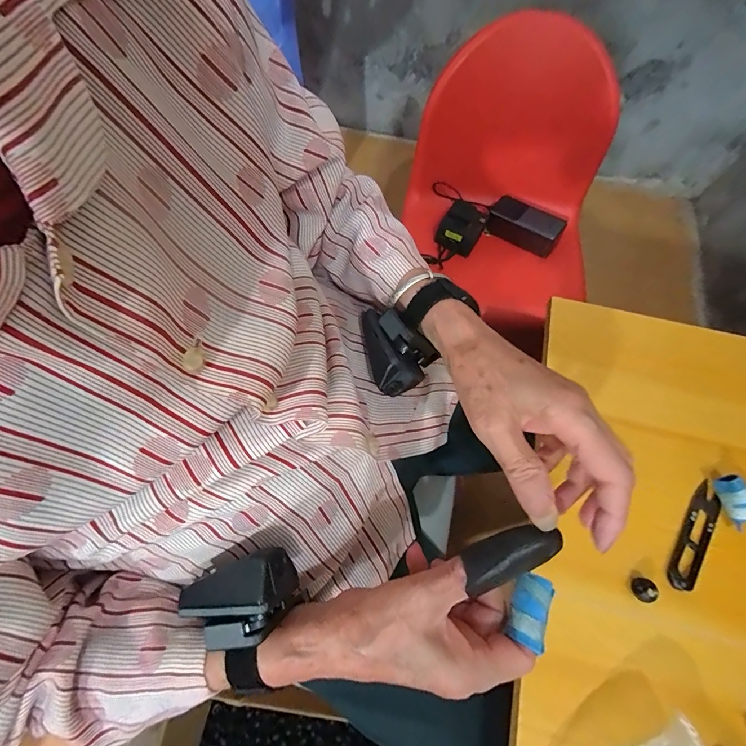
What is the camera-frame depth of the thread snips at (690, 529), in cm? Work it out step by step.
Opposite edges: (710, 482), (672, 587)
Real size parallel to the image plane ~ 9.6 cm
Size in the image = sqrt((710 - 672)**2 + (587 - 482)**2) = 112 px
Focal length ~ 380 px
Distance from the camera = focal length * real size / size in the image = 380 * 9.6 / 112 = 32.6 cm
